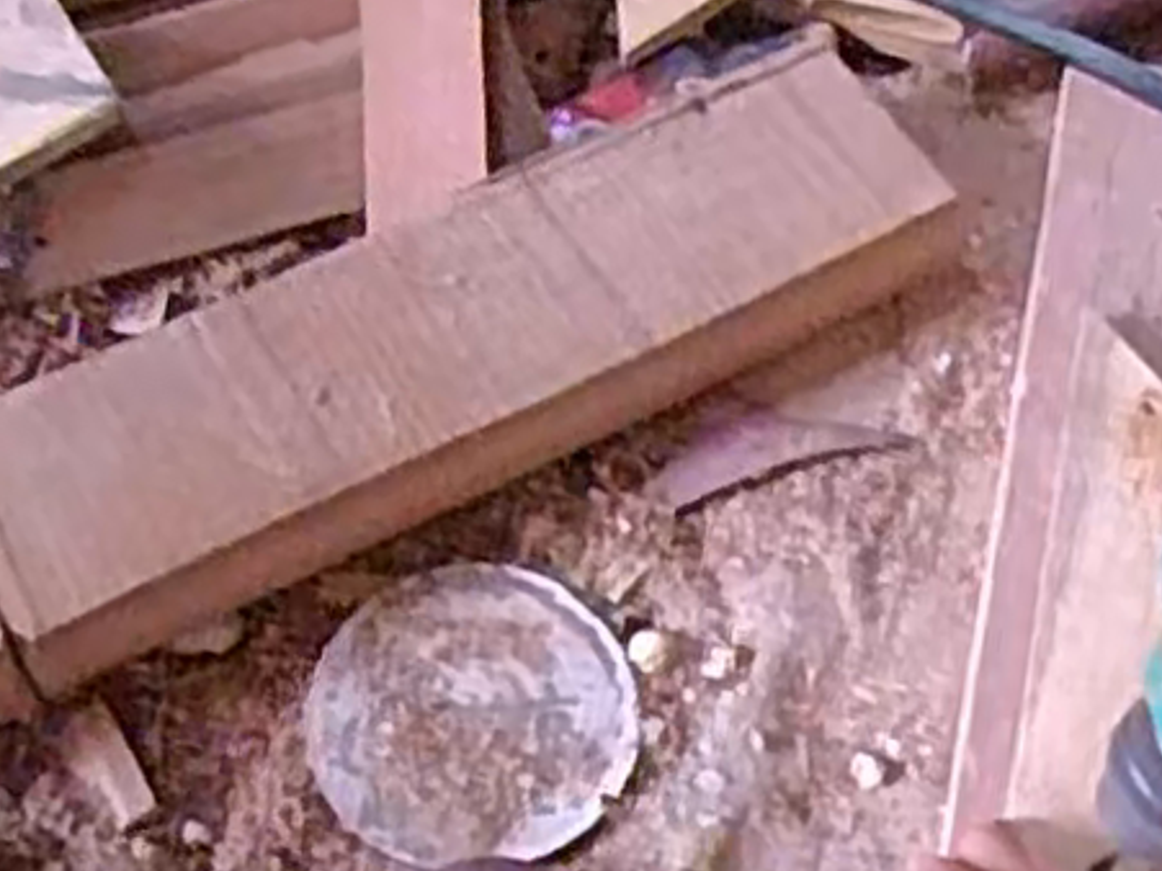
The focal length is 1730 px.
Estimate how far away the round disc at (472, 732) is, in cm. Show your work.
Endpoints: (302, 713), (641, 713)
Actual size ≈ 8.8 cm
Size in pixels = 641 - 302 = 339 px
Distance from the camera = focal length · actual size / size in pixels = 1730 · 8.8 / 339 = 44.9 cm
